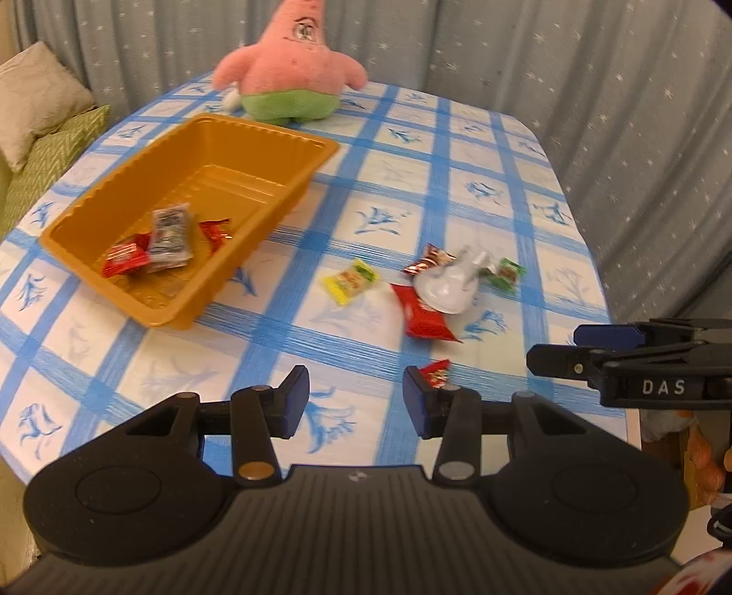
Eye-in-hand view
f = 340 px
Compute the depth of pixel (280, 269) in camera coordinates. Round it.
Pixel (280, 269) sits about 31 centimeters away.
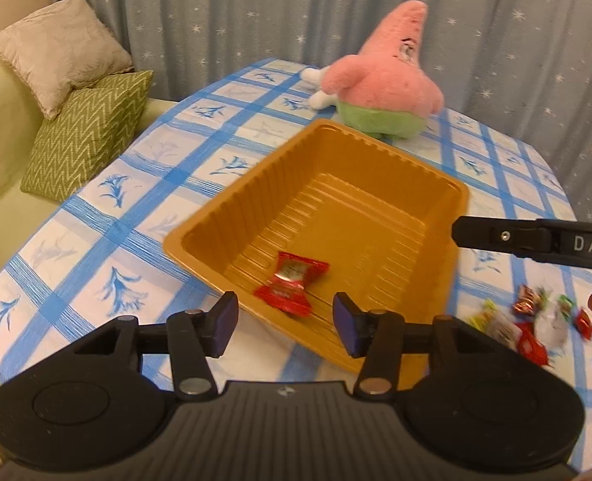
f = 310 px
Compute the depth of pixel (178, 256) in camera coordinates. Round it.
Pixel (178, 256) sits about 22 centimeters away.
